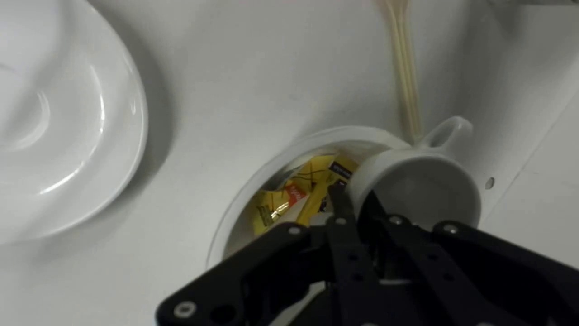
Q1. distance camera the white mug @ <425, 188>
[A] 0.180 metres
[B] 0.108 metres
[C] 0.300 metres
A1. A

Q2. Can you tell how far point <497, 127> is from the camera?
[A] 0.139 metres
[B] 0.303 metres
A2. B

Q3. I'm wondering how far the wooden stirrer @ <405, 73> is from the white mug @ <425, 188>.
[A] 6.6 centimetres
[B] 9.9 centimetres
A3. B

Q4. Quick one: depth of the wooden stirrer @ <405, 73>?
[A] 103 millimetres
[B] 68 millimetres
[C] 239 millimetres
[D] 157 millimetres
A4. C

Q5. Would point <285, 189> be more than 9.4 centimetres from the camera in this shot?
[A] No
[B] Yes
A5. B

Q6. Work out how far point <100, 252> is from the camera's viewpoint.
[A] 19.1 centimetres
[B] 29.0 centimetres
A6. A

